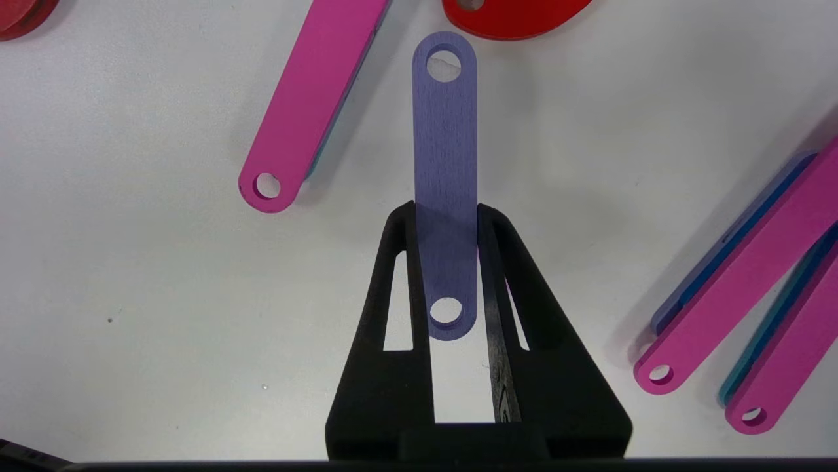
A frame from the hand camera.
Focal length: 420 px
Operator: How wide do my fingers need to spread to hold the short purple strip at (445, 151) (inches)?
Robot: 0.7 in
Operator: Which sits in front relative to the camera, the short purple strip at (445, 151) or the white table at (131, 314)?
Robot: the short purple strip
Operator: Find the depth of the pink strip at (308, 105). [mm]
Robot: 139 mm
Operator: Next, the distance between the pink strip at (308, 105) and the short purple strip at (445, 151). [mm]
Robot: 51 mm
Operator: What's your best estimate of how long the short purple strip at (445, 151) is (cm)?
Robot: 9.1 cm
